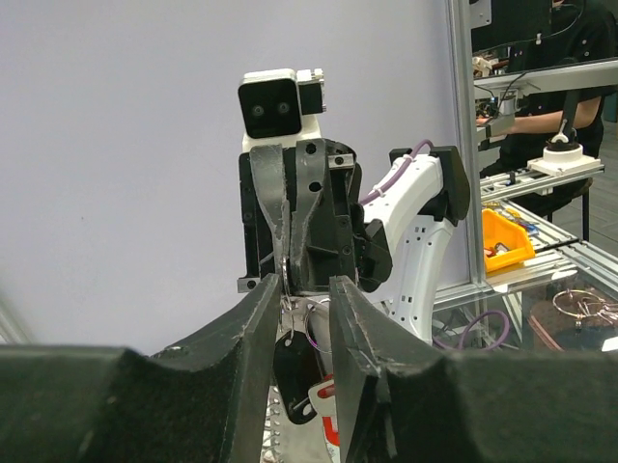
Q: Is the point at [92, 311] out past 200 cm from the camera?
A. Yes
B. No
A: B.
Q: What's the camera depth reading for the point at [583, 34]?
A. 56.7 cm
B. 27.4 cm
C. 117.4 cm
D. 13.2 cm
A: C.
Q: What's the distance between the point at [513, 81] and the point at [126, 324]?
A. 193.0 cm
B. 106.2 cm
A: B.
